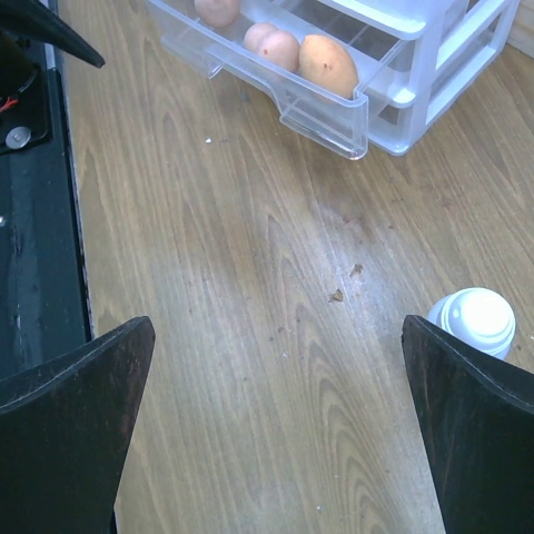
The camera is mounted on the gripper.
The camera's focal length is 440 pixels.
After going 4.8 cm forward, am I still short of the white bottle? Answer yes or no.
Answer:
No.
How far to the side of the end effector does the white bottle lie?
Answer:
8.9 cm right.
